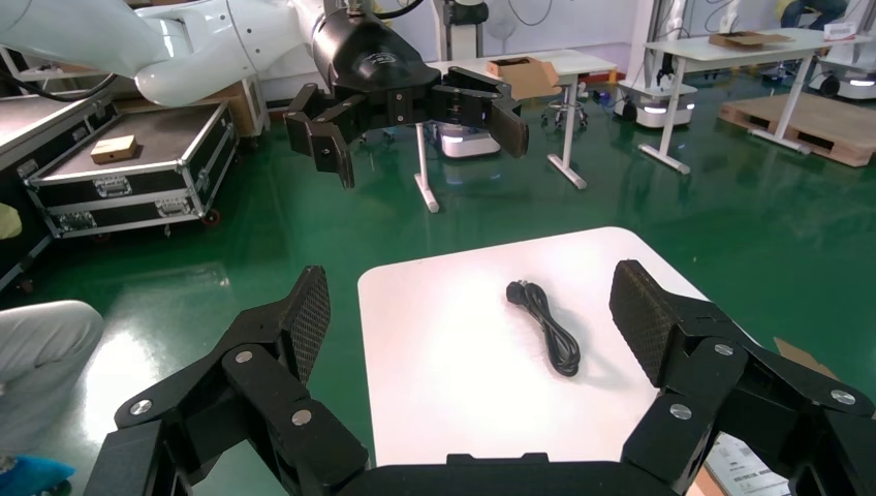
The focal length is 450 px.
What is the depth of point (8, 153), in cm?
210.2
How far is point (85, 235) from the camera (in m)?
2.402
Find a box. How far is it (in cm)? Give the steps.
Pixel: (527, 72)
Endpoints: (521, 57), (527, 97)
Span in pixels = √((527 − 521)² + (97 − 57)²) = 40 px
True span ≈ 22.2 cm
Depth = focal length × true span ÷ span in pixels = 450 × 22.2 ÷ 40 = 249.8 cm
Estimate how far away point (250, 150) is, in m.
3.683
